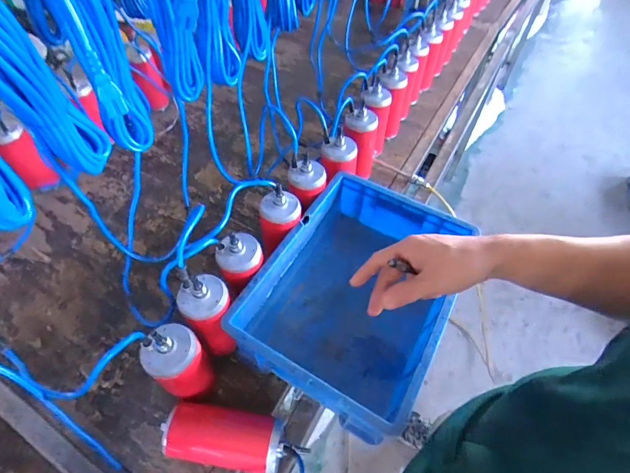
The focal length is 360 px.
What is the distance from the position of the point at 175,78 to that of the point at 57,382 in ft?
1.863

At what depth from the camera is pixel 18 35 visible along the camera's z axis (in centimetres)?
34.2

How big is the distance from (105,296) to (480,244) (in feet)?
2.326

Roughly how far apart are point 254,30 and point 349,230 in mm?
427

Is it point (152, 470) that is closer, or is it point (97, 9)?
point (97, 9)

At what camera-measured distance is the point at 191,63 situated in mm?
563

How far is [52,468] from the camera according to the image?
547 mm

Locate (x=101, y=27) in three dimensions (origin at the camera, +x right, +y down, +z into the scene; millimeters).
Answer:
(-245, -240, 408)

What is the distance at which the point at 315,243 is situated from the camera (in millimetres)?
723

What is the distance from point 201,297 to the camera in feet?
1.775

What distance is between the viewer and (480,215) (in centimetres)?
192.0

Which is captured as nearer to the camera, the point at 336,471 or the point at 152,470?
the point at 152,470

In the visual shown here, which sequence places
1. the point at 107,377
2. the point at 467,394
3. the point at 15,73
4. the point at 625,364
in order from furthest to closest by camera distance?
the point at 467,394, the point at 107,377, the point at 15,73, the point at 625,364

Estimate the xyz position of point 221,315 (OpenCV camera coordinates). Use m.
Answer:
(-0.143, 0.120, 0.542)

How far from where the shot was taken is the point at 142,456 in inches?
21.87

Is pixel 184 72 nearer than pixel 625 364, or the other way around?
pixel 625 364

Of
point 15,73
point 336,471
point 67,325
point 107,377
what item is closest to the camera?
point 15,73

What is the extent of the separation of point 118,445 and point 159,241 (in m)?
0.410

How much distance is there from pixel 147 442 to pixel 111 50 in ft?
1.878

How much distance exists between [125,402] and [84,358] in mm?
116

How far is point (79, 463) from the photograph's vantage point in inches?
21.57

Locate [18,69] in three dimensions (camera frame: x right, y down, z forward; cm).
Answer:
(-30.0, -16.9, 35.8)

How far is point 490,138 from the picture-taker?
214.7 centimetres
